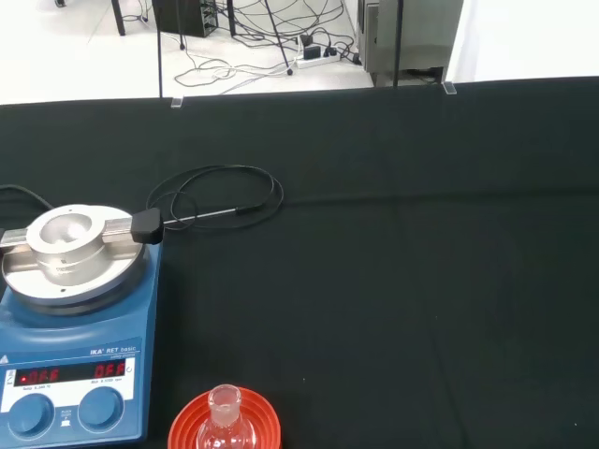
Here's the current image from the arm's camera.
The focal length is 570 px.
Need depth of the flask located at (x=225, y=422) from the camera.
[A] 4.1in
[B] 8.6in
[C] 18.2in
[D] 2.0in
[C]
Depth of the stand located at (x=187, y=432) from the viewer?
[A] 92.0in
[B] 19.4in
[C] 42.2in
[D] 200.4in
[B]
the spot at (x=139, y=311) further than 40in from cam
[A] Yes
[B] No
[B]
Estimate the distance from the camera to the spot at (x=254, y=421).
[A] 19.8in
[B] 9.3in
[A]
